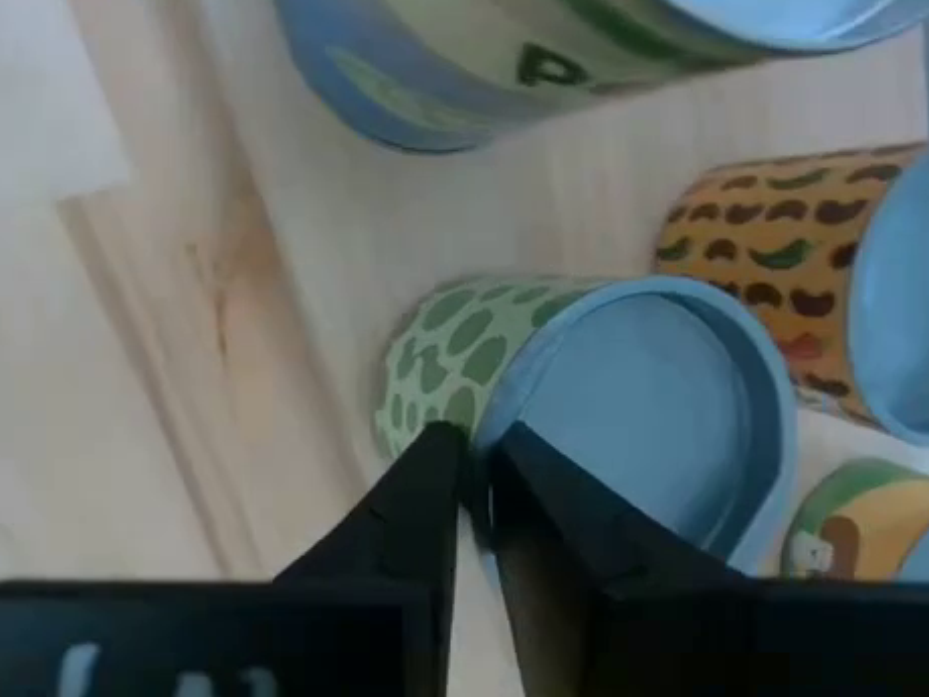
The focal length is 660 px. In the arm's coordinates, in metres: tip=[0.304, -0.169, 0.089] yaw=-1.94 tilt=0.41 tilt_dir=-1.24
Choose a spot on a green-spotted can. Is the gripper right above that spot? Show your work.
Green-spotted can: at (645, 429)
Where the gripper would land: (396, 406)
Offset right in the image ≈ 0.034 m
Offset up in the image ≈ 0.001 m
Image right, in the arm's axes = (cos(yaw), sin(yaw)) = (cos(-1.94), sin(-1.94)) = (-0.361, -0.933)
Image up, in the arm's axes = (-sin(yaw), cos(yaw)) = (0.933, -0.361)
Move = offset right × image right + offset up × image up = 0.034 × (-0.361, -0.933) + 0.001 × (0.933, -0.361) = (-0.011, -0.032) m
Goal = tip + move = (0.304, -0.169) + (-0.011, -0.032) = (0.293, -0.201) m
Length of the move = √((-0.011)² + (-0.032)²) = 0.034 m
Lined up (within 0.02 m)? 0.034 ≥ 0.02, so no
